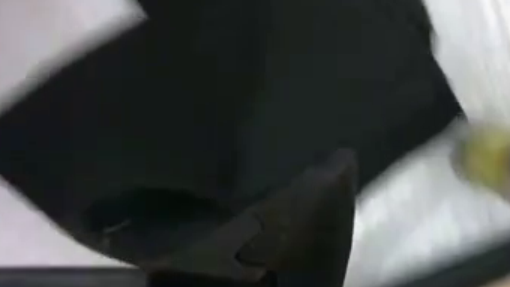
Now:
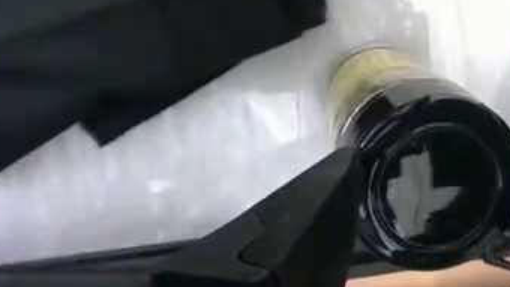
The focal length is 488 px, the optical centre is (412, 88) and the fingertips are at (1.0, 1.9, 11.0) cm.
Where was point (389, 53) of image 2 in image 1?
[495, 129]
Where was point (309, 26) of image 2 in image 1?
[451, 118]
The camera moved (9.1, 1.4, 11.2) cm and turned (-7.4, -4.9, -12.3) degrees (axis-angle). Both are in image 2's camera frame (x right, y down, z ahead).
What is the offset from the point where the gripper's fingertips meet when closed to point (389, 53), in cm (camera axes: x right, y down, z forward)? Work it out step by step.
Same point in image 1: (495, 129)
Lens distortion: small
Corrected for the turn = (495, 129) rotated by (7.4, 4.9, 12.3) degrees = (534, 88)
Parallax in x = 534 - 389 = 145 px
Pixels from centre = 534 - 412 = 122 px
Depth = (focal length * move right - pixels from centre * move ahead) / parallax = (488 * 9.1 - 122 * 11.2) / 145 = (4440.8 - 1366.4) / 145 = 3074.4 / 145 = 21.2 cm
Right of the camera = (x - centre x) * depth / focal length = (389 - 412) * 21.2 / 488 = -1.0 cm
Down from the camera = (y - centre y) * depth / focal length = (53 - 88) * 21.2 / 488 = -1.5 cm
Offset = (right, down, depth) - fingertips = (-1.0, -1.5, 21.2) - (1.0, 1.9, 11.0) = (-2.0, -3.4, 10.2) cm
Would closing now pinch that exact spot? no
